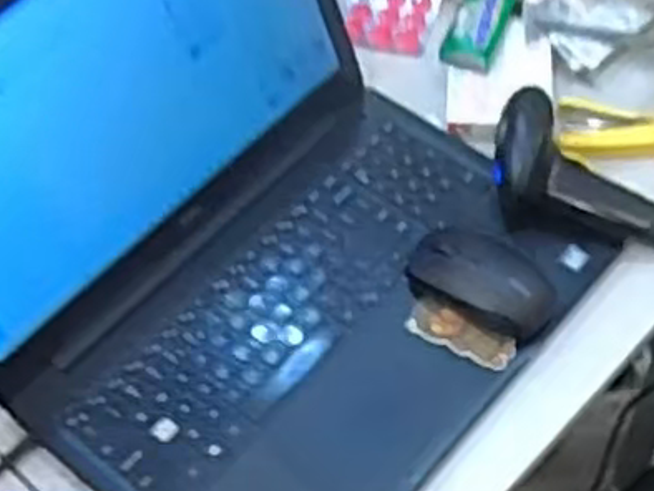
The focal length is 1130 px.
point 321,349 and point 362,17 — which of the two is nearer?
point 321,349

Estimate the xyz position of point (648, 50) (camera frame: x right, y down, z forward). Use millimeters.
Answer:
(264, -161, 909)

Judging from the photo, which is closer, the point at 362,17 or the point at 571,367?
the point at 571,367

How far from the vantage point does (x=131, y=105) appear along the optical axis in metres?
0.770

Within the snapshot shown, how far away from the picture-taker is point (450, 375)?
0.763 meters

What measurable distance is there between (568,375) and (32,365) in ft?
1.202

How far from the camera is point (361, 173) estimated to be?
86.3 cm

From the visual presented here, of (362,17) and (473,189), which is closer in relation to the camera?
(473,189)

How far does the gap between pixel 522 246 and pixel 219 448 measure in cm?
25.7

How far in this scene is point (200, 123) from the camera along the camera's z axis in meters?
0.817

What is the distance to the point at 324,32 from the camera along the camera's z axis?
0.874 meters

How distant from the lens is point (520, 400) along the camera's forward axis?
75.3cm

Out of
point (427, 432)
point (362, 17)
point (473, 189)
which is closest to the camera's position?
point (427, 432)

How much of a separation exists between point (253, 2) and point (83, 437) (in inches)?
12.75

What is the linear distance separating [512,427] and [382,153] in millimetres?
244

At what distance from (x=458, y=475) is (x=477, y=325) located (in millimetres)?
105

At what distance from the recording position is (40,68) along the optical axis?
0.720 metres

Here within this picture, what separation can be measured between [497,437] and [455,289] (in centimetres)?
10.2

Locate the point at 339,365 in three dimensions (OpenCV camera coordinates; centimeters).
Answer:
(0.9, 8.2, 77.1)

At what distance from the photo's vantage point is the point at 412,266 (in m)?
0.796

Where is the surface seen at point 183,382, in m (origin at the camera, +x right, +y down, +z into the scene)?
(-0.097, 0.093, 0.773)

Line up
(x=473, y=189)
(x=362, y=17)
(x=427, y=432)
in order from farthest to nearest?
(x=362, y=17), (x=473, y=189), (x=427, y=432)

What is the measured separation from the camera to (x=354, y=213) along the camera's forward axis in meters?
0.840
